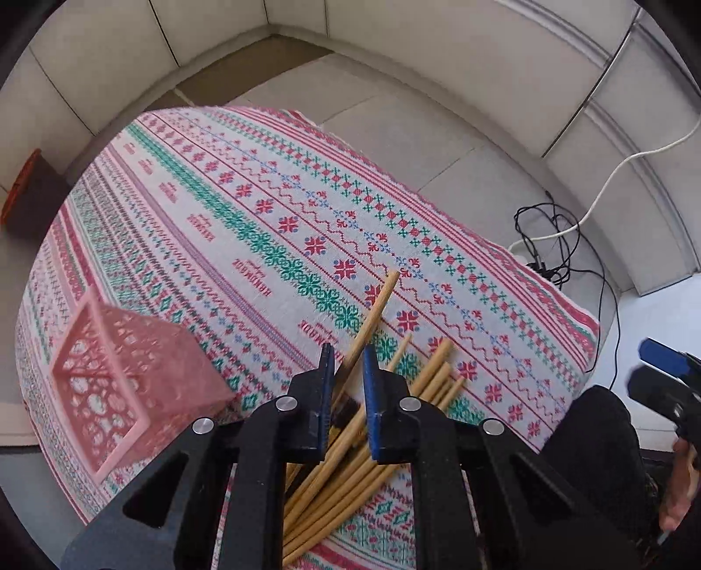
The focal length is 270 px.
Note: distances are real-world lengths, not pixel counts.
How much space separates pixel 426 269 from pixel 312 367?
10.6 centimetres

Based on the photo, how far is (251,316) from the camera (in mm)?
183

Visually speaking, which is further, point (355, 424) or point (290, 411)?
point (355, 424)

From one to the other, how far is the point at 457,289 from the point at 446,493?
16.1 centimetres

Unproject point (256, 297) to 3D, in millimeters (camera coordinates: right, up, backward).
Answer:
(-68, -8, -187)

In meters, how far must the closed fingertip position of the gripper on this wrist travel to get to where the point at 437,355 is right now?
0.07

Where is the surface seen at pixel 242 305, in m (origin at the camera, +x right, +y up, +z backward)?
(-0.079, -0.014, -0.185)

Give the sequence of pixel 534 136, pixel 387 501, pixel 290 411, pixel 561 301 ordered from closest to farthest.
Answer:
pixel 290 411
pixel 387 501
pixel 561 301
pixel 534 136

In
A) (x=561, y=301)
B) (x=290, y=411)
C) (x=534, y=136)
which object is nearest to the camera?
(x=290, y=411)

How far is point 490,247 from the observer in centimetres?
19.8

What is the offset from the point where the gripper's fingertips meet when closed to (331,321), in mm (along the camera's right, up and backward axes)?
(-13, 11, -52)

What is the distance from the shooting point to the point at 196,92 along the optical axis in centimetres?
63.3

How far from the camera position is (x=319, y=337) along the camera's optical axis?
0.18 m

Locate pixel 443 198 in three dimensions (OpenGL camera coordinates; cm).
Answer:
(18.7, 17.7, -50.4)

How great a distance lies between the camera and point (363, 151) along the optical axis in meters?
0.54

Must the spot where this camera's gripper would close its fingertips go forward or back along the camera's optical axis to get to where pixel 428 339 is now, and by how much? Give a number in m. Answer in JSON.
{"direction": "forward", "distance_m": 0.049}

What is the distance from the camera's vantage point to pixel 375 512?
0.14 m

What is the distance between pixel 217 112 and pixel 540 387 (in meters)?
0.43

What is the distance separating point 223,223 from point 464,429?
8.53 inches

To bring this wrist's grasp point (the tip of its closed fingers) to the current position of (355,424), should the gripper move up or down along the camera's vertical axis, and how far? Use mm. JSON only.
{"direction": "down", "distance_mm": 51}

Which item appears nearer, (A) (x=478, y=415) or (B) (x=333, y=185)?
(A) (x=478, y=415)

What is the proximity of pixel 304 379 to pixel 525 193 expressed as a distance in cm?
65.8

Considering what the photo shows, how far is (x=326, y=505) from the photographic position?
143 millimetres

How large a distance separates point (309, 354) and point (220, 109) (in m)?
0.30

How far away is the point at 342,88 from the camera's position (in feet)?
1.98

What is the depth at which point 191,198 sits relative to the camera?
0.21 m

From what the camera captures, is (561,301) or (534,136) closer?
(561,301)
